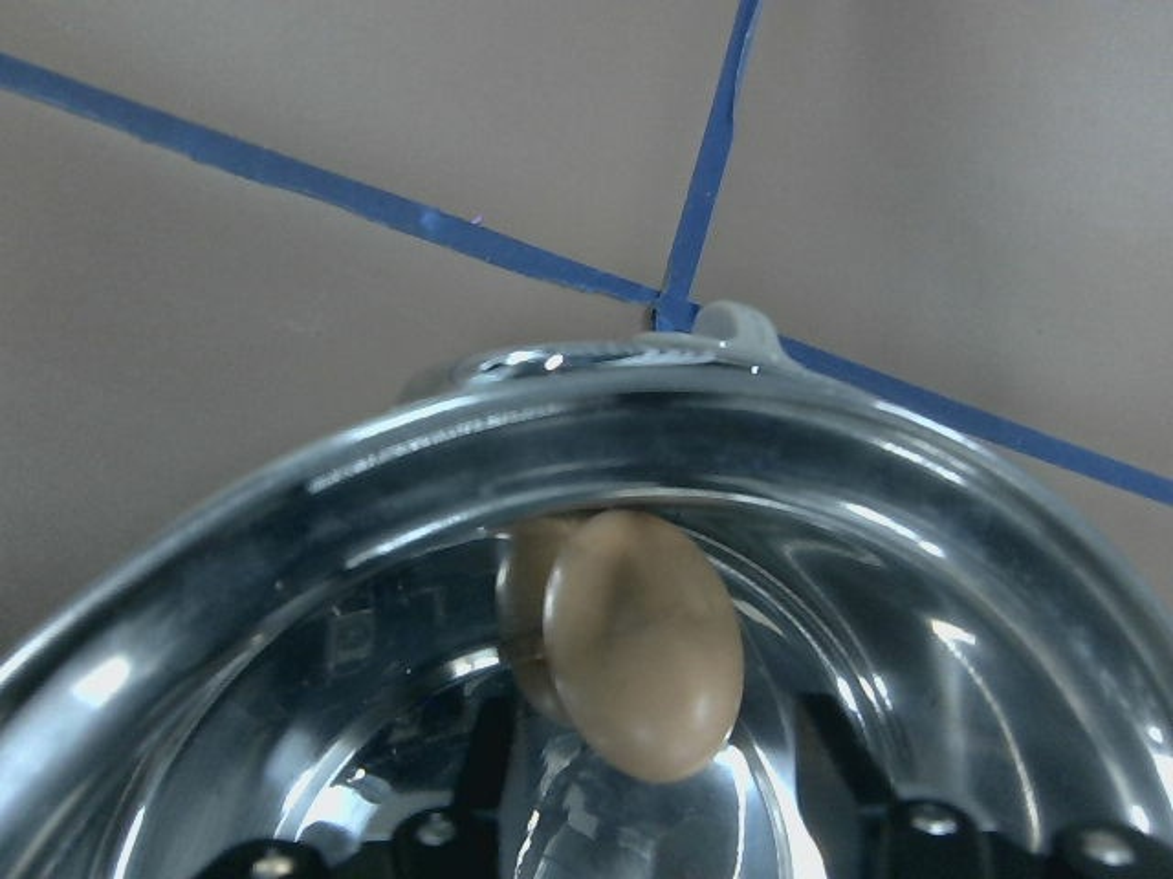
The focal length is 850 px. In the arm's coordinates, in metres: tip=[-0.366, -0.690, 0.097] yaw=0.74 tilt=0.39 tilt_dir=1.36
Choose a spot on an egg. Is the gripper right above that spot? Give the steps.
Egg: pixel (642, 632)
Where the gripper would land: (643, 738)
Gap right in the image ≈ 0.000 m
Gap up in the image ≈ 0.021 m
Image right, in the arm's axes = (cos(yaw), sin(yaw)) = (cos(0.74), sin(0.74)) = (0.738, 0.674)
Image up, in the arm's axes = (-sin(yaw), cos(yaw)) = (-0.674, 0.738)
Move = gap right × image right + gap up × image up = 0.000 × (0.738, 0.674) + 0.021 × (-0.674, 0.738) = (-0.014, 0.015) m
Target = tip + move = (-0.366, -0.690) + (-0.014, 0.015) = (-0.380, -0.675) m
Distance to move = √((-0.014)² + 0.015²) = 0.021 m
Lined up (within 0.02 m)? 0.021 ≥ 0.02, so no
